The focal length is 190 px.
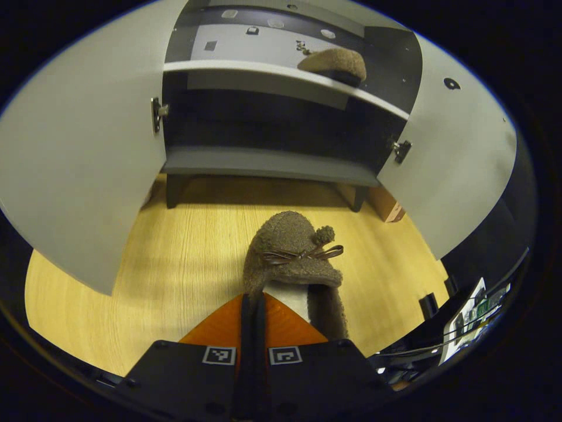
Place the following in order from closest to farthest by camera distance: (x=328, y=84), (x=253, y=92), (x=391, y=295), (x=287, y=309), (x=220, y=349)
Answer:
(x=220, y=349), (x=287, y=309), (x=328, y=84), (x=391, y=295), (x=253, y=92)

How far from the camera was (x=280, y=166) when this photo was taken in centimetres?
33.4

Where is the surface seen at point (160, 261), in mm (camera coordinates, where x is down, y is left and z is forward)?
(99, 204, 262)

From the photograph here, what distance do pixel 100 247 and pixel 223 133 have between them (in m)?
0.384

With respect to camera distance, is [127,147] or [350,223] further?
[350,223]

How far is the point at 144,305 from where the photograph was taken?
0.195m

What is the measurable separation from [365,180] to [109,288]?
0.473 meters

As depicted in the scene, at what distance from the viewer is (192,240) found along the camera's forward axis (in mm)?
313

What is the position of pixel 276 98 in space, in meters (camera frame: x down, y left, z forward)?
(-0.385, 0.000, 0.470)

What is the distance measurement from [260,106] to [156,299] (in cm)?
59.9

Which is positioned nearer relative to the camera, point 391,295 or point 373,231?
point 391,295

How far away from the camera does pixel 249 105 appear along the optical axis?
472mm

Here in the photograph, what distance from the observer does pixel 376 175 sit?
0.418m

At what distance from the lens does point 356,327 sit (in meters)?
0.256

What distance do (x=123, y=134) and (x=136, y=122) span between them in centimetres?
3.4

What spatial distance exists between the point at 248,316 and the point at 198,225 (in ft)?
0.924

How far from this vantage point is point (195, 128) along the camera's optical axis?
0.391 meters

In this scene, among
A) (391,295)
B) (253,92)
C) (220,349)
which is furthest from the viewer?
(253,92)

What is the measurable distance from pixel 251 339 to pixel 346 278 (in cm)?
30.7

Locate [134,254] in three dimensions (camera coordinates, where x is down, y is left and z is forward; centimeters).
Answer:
(9.0, 25.8, 25.0)

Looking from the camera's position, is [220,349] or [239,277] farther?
[239,277]

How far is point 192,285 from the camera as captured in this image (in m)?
0.252

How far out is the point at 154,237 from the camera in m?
0.290
